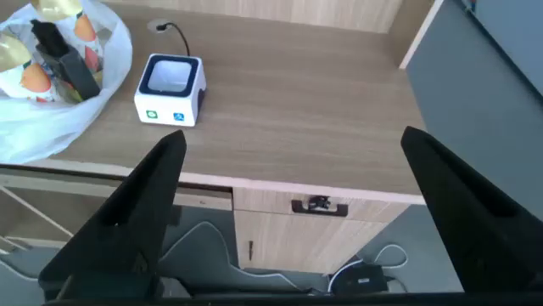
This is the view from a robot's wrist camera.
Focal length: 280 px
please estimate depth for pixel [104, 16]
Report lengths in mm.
507mm

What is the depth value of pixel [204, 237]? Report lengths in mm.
1023mm

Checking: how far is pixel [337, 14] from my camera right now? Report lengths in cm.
65.9cm

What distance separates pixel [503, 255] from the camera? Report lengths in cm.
6.8cm

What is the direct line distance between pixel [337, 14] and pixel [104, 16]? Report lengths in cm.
49.5cm

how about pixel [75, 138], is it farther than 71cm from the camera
Nope

